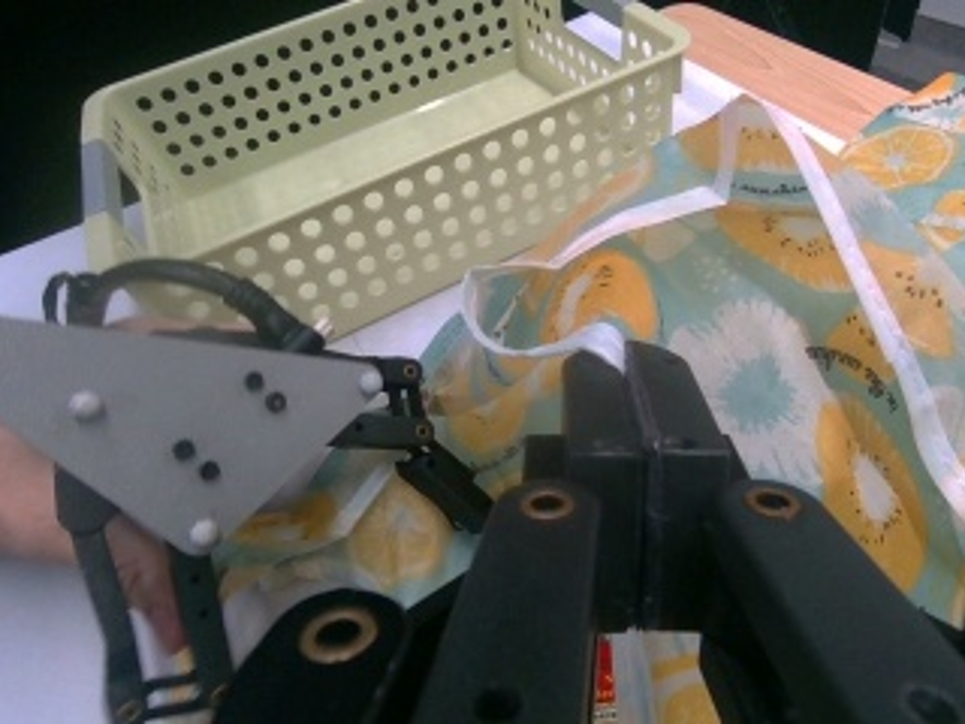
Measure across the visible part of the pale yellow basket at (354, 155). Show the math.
True size ≈ 28.2 cm
Edge pixels: (91, 257), (683, 49)
Size in the image = sqrt((683 - 91)^2 + (257 - 49)^2) = 627 px
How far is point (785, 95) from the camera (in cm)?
45.7
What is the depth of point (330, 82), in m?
0.444
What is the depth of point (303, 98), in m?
0.447
